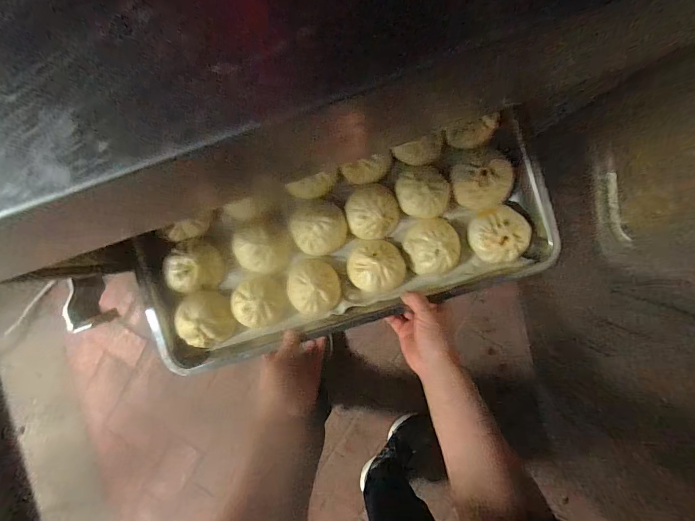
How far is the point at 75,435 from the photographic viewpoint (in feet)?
3.56

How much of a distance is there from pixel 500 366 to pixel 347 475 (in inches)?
22.64

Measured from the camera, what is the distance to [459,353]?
109.5 cm

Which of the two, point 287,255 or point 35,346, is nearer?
point 287,255

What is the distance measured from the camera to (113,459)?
41.99 inches

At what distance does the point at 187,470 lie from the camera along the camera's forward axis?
1049mm

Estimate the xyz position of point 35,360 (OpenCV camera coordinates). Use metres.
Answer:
(-0.933, 0.297, 1.023)

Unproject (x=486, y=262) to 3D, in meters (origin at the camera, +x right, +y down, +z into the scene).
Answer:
(0.207, 0.003, 0.511)

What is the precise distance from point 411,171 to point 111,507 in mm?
1356

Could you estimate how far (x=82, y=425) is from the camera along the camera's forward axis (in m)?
1.09

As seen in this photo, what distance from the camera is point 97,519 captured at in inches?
42.78

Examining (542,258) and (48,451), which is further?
(48,451)

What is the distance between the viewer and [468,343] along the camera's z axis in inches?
43.09

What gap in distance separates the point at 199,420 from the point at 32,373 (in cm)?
51.4

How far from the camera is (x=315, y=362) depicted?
3.565 feet

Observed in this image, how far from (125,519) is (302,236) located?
117.8 centimetres

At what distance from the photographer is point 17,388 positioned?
1027mm

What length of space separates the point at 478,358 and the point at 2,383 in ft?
4.74

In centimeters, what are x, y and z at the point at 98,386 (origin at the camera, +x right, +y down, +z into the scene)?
(-76.2, 38.5, 104.8)

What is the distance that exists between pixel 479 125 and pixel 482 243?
16.6 centimetres

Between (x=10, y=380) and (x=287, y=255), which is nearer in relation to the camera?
(x=287, y=255)
